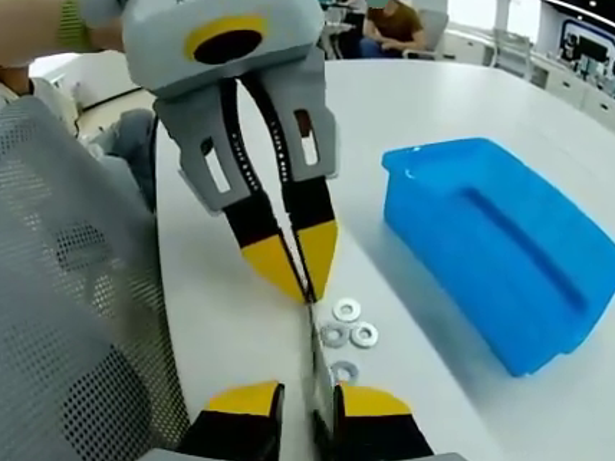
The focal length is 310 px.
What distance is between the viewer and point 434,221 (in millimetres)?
171

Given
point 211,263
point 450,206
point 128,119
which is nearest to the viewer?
point 211,263

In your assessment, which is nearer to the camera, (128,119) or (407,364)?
(407,364)

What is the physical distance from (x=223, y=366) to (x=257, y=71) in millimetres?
148

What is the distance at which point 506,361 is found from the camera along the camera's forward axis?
0.435 ft

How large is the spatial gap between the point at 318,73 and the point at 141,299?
6.98 inches

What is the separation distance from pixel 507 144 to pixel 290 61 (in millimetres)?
374

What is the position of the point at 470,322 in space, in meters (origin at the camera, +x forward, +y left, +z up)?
(0.160, -0.100, -0.056)

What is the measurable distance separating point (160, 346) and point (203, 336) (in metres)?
0.041

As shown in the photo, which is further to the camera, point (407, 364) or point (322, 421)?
point (407, 364)

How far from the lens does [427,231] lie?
0.593 feet

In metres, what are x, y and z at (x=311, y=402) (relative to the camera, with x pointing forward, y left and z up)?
(0.132, -0.002, -0.084)

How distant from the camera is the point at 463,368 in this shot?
0.140 meters

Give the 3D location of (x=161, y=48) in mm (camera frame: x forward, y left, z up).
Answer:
(77, 47, 59)

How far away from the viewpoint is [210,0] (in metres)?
0.067

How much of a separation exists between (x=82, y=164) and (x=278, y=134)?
15.7cm

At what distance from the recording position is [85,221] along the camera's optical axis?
16.5 centimetres

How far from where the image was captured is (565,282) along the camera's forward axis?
16.8 cm

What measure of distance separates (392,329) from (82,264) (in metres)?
0.190

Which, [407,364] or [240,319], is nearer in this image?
[407,364]

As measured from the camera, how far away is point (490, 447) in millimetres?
103

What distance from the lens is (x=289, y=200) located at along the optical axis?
146 millimetres

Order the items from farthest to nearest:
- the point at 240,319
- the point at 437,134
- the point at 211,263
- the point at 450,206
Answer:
the point at 437,134
the point at 450,206
the point at 211,263
the point at 240,319
